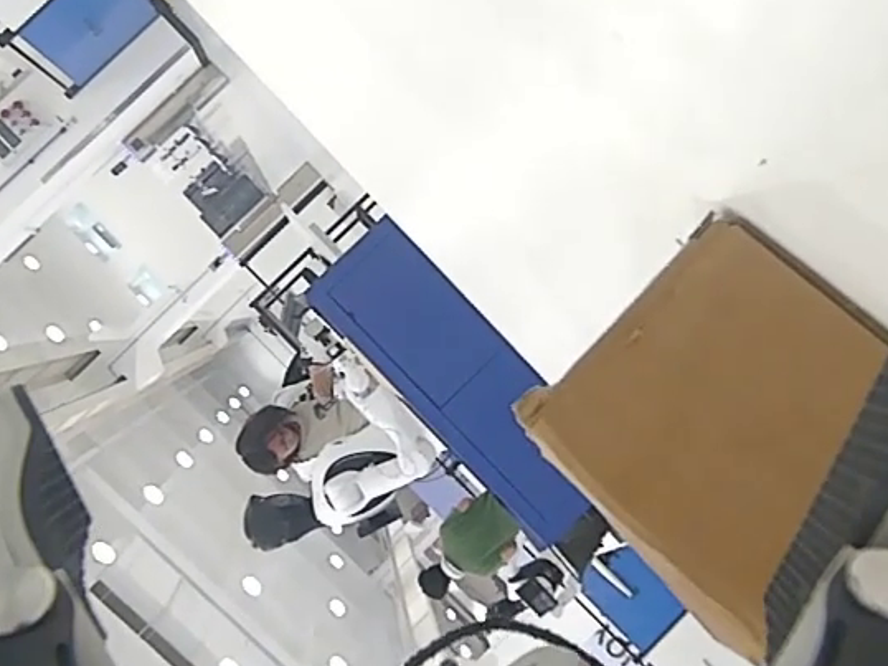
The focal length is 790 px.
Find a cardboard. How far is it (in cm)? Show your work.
Position in the image: (703, 420)
Opposite edges: (630, 543), (863, 316)
Apparent size = √((863 − 630)² + (543 − 316)²) = 325 px
True size ≈ 8.2 cm
Depth = focal length × true size / apparent size = 790 × 8.2 / 325 = 19.9 cm
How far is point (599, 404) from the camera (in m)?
0.208
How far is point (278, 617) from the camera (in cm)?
649.2
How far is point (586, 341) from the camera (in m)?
0.480
